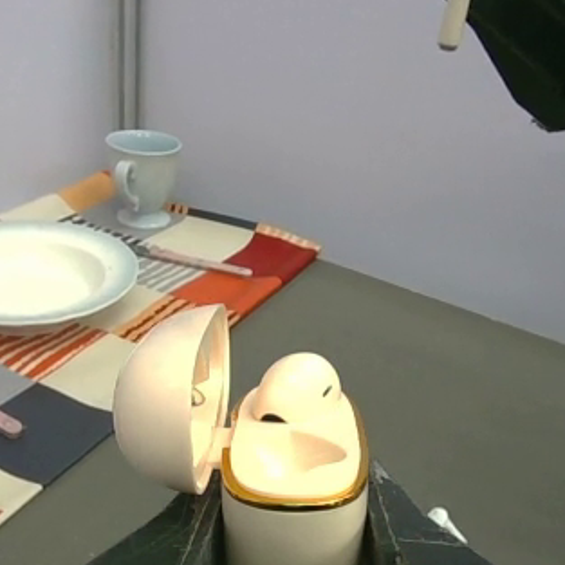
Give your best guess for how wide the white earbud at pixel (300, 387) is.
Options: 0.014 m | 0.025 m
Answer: 0.014 m
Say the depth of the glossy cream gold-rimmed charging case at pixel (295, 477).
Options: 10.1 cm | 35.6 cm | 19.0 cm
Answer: 10.1 cm
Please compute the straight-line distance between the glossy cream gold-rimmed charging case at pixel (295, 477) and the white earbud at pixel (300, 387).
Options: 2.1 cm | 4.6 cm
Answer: 2.1 cm
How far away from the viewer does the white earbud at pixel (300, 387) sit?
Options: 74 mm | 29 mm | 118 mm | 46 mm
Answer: 118 mm
